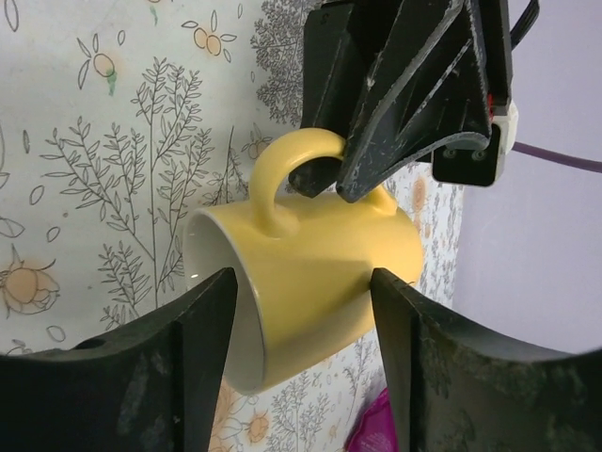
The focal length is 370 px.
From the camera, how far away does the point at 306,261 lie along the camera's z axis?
12.8cm

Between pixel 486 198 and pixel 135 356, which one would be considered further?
pixel 486 198

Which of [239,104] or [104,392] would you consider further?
[239,104]

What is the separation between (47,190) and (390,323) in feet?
0.432

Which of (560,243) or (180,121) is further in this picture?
(560,243)

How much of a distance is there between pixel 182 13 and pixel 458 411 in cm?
18.9

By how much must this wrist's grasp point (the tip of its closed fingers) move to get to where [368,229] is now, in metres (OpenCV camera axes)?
(0.028, -0.020, 0.003)

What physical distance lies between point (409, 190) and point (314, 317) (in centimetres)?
29.9

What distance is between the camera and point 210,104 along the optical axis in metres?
0.187

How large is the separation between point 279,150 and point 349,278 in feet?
0.177

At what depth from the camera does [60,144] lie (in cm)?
13.7

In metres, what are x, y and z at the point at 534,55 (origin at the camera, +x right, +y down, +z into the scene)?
(0.321, -0.244, 0.508)

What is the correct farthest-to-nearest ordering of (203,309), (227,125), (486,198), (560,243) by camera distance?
(486,198) → (560,243) → (227,125) → (203,309)

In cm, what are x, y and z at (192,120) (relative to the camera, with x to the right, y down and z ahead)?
(-5.5, -5.4, 18.0)

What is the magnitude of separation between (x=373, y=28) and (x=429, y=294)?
398 mm

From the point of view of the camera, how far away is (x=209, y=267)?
177 millimetres

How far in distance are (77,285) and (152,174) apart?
5.6cm

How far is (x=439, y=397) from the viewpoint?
0.072 meters

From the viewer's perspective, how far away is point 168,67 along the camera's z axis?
0.167 metres

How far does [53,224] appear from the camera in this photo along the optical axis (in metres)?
0.139

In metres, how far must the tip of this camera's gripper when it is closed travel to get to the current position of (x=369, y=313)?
0.032

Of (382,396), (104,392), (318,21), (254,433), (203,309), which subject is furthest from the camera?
(382,396)

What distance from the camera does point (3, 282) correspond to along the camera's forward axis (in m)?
0.129

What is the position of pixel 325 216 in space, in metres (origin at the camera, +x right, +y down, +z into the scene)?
(0.008, -0.005, 0.143)

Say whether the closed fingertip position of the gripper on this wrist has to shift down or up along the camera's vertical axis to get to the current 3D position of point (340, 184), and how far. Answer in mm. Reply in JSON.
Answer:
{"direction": "up", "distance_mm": 34}

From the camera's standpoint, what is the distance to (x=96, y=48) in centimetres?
14.3

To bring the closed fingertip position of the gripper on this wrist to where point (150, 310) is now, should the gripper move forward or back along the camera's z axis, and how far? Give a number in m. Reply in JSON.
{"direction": "forward", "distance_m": 0.025}
